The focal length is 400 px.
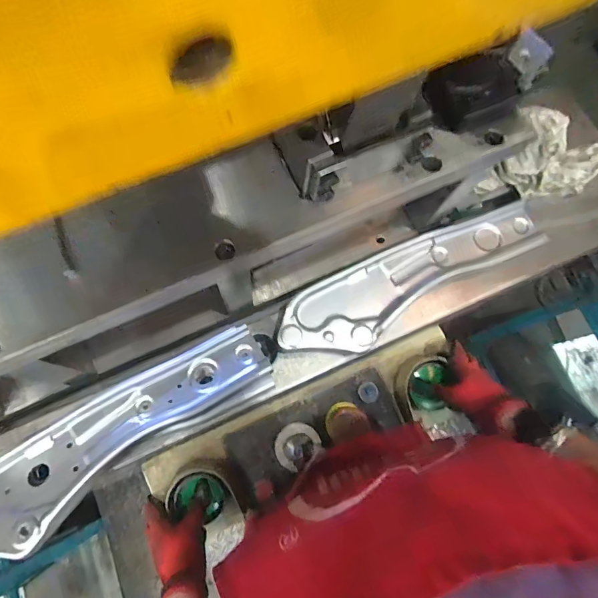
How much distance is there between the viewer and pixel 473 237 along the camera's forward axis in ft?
2.096

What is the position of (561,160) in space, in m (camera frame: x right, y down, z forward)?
(0.409, -0.218, 0.684)

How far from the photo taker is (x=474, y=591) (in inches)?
7.80

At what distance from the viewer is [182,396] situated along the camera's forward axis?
0.496 meters

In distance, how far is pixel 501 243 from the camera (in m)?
0.650

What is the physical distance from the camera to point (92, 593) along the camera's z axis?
1134 mm

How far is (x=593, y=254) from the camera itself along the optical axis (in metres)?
0.786

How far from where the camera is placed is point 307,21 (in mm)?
134

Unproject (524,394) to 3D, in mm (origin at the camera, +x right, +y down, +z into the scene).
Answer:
(735, 319, 1419)

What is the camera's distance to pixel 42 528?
1.379 ft

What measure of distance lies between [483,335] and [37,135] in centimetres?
151.6

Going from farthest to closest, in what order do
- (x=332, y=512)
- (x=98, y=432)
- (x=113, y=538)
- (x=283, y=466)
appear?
1. (x=113, y=538)
2. (x=283, y=466)
3. (x=98, y=432)
4. (x=332, y=512)

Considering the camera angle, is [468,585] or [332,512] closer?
[468,585]

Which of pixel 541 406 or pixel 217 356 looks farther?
pixel 541 406

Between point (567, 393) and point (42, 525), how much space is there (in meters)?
1.536

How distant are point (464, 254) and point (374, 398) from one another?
257 mm

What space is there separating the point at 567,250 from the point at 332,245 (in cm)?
48.3

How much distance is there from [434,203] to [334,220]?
13.4 centimetres

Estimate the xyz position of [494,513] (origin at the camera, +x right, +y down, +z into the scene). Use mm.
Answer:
(104, 117, 230)

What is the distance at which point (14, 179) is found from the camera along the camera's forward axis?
0.131 meters

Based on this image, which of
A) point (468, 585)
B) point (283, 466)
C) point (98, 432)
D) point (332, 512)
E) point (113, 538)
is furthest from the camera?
point (113, 538)

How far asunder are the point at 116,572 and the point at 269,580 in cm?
126.5

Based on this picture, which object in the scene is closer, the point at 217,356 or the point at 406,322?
the point at 217,356
